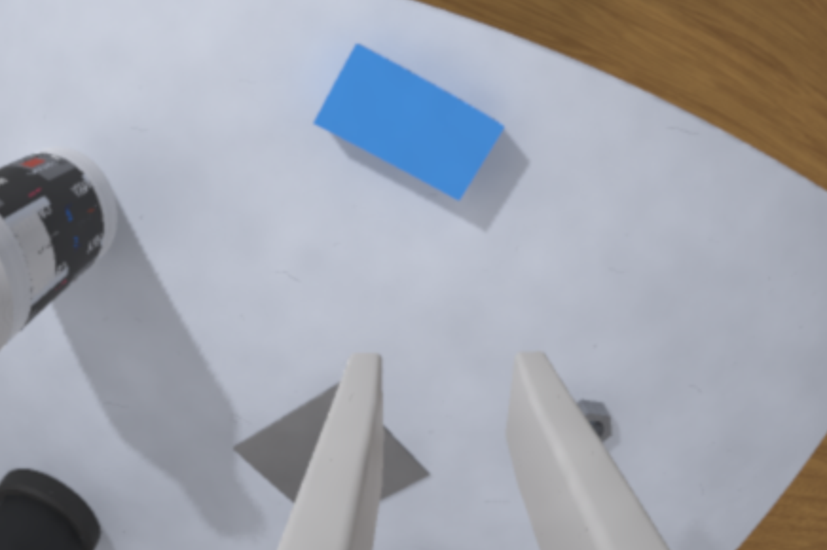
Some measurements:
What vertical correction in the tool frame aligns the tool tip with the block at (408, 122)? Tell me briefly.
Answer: Just 3.9cm up.
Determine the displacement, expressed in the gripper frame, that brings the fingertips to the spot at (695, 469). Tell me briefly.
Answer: That's 19.4cm to the right, 18.4cm down and 16.0cm forward.
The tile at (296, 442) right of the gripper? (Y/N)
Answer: N
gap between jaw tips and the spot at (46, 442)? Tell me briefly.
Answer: 33.5cm away.
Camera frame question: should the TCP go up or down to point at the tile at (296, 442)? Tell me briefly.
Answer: Needs to go down.
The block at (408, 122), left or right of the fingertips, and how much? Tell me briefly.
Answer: I'd say 0.6cm to the left.
